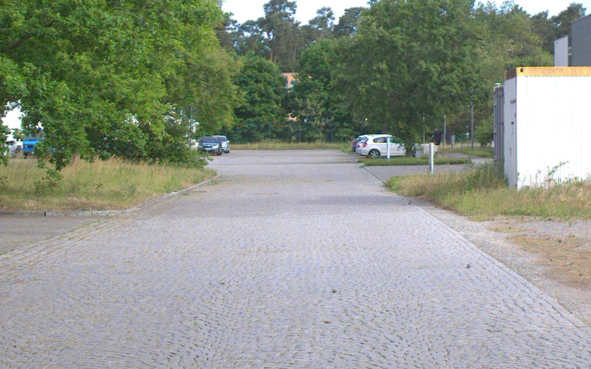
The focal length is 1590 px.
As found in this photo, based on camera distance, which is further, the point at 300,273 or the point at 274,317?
the point at 300,273

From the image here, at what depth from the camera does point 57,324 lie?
13.1 m

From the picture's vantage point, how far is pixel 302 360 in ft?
34.8

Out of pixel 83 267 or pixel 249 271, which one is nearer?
pixel 249 271

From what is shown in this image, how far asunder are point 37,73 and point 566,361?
21173mm

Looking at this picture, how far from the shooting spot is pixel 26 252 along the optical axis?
20.5m

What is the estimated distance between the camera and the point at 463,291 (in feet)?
49.6

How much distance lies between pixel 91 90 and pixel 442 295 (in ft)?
62.1

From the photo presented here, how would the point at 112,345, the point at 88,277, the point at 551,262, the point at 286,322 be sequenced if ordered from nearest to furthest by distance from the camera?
the point at 112,345
the point at 286,322
the point at 88,277
the point at 551,262

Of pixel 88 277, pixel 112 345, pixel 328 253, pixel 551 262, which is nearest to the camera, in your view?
pixel 112 345

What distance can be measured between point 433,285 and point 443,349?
4716mm

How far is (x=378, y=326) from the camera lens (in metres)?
12.5

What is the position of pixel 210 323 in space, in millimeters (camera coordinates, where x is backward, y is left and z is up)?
(-12815, 678, -1106)

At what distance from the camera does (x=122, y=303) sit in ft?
47.3

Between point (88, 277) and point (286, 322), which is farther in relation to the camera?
point (88, 277)

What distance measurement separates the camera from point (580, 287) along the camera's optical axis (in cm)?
1535

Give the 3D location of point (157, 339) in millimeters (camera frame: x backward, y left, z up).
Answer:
(-11784, 1018, -1139)

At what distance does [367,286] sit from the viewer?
51.1ft

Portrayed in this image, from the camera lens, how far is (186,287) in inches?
619

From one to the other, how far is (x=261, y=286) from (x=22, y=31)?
1584cm

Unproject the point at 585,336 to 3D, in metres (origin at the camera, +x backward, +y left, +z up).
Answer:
(-11.92, -2.17, -1.13)

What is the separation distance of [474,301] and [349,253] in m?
5.42

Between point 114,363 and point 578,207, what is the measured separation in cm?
1910
